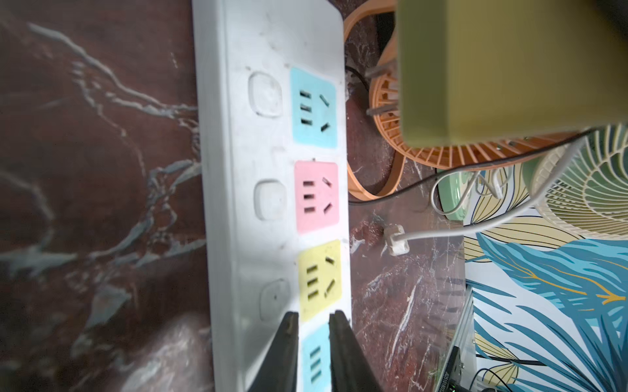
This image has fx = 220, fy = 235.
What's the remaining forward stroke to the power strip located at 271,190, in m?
0.024 m
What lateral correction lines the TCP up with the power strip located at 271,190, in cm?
1.8 cm left
